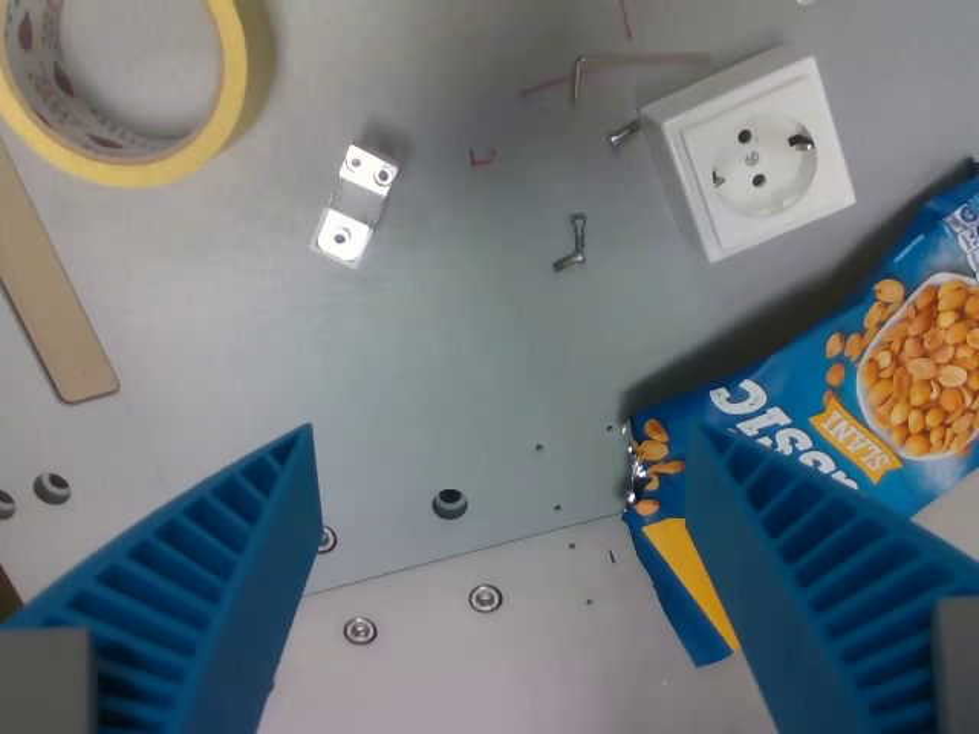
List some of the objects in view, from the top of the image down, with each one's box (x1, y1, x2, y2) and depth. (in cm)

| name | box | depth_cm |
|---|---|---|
| yellow masking tape roll | [0, 0, 274, 187] | 36.1 |
| white power socket | [641, 47, 855, 261] | 37.9 |
| metal screw | [609, 119, 642, 150] | 40.3 |
| wooden strip | [0, 144, 119, 405] | 42.7 |
| metal bracket | [311, 145, 399, 268] | 39.8 |
| blue peanut bag | [624, 179, 979, 665] | 42.0 |
| metal screw | [317, 525, 337, 555] | 48.4 |
| wooden strip | [0, 566, 23, 622] | 50.0 |
| metal screw | [470, 584, 503, 613] | 50.1 |
| metal screw | [344, 618, 376, 645] | 50.8 |

